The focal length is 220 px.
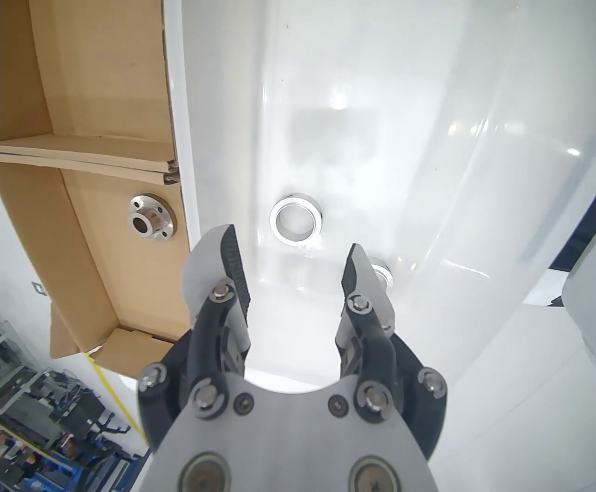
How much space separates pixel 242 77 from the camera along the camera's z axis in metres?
0.17

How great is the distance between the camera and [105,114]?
20.6 cm

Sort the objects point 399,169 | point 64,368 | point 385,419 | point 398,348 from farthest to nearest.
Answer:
point 64,368
point 399,169
point 398,348
point 385,419

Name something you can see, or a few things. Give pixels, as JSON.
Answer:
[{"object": "ring", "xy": [295, 218]}]

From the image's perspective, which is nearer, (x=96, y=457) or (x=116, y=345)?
(x=116, y=345)

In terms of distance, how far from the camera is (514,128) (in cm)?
15.1

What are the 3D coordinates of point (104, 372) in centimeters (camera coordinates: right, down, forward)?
(-187.8, 124.6, 211.7)

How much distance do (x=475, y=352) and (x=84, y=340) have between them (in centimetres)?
56.4

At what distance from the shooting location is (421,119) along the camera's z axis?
0.16 meters

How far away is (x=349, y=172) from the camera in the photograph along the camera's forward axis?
0.19 metres

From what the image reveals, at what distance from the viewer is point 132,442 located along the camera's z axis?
9.303 feet

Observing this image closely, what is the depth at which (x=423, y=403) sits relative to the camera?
6.4 cm

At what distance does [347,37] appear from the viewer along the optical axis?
0.14 m

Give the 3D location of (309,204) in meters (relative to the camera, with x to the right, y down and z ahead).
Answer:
(0.017, -0.040, 0.200)

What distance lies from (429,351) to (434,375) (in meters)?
0.25

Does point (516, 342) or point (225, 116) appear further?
point (516, 342)

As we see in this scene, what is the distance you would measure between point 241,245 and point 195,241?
10.6 centimetres

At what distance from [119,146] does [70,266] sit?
218 millimetres
